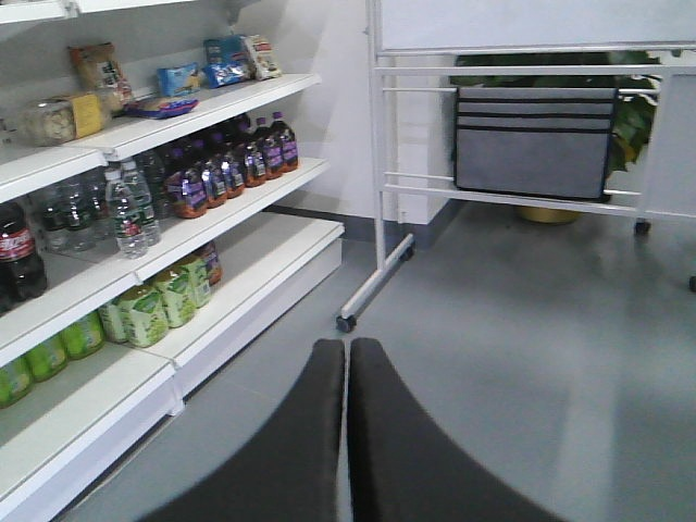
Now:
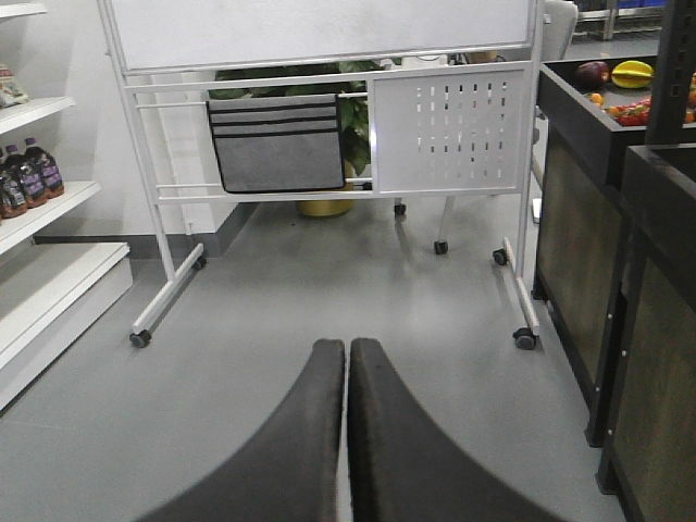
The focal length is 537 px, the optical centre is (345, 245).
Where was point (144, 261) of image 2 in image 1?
[352, 242]
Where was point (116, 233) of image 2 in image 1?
[332, 210]
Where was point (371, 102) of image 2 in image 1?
[663, 102]
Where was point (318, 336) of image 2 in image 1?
[536, 364]
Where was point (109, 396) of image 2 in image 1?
hidden
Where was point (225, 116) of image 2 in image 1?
[474, 106]
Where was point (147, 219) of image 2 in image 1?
[366, 202]
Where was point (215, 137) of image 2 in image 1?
[458, 127]
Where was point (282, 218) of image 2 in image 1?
[495, 217]
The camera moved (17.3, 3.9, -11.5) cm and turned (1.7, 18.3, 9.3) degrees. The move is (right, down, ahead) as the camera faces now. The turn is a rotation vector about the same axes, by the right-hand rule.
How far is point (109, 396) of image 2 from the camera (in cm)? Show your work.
Match in image 1: hidden, so can't triangulate
Depth by eye ≈ 155.6 cm
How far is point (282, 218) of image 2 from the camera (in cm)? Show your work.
Match in image 1: (495, 217)
Lens distortion: small
Without the rotation = (495, 217) rotated by (-1.7, -18.3, -9.3) degrees = (315, 224)
Disparity in x = 315 - 282 = 33 px
Pixels from centre = 315 - 345 = -30 px
Depth = (focal length × move right - pixels from centre × move ahead) / disparity = (537 × 17.3 - (-30) × (-11.5)) / 33 = (9290.1 - 345) / 33 = 8945.1 / 33 = 271.1 cm
